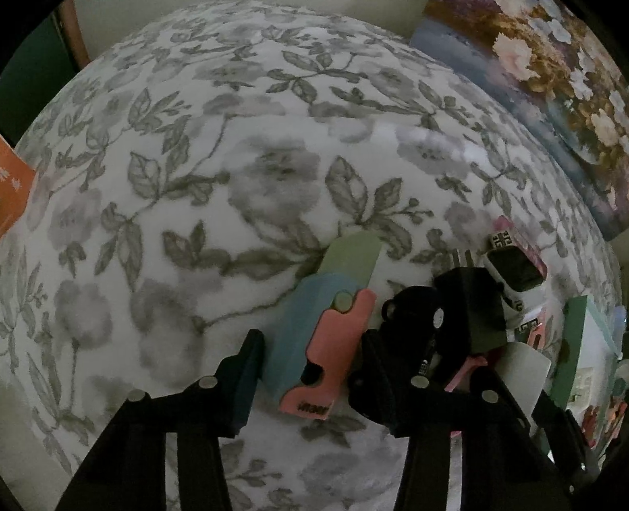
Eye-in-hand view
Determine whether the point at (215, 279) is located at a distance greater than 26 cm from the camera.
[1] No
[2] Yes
1
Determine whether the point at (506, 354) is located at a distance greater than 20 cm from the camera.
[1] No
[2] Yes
1
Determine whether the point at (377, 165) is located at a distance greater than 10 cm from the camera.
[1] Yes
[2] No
1
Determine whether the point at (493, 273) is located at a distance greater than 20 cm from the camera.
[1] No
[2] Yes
1
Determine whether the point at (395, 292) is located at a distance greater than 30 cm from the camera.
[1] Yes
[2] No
2
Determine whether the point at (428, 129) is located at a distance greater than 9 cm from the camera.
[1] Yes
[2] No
1
